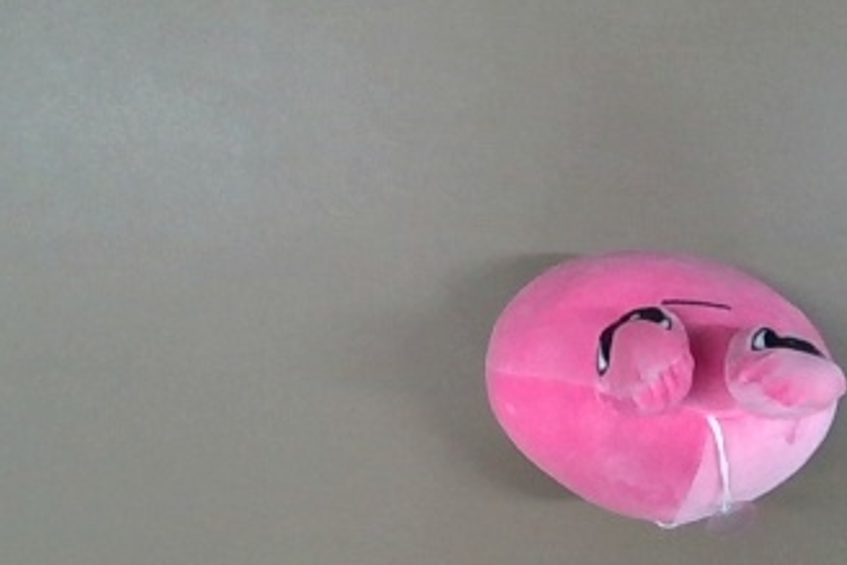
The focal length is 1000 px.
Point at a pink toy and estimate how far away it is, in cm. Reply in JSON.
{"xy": [657, 380], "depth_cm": 43.6}
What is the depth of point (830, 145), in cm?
62.8
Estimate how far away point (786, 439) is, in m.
0.50
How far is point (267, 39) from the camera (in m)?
0.61
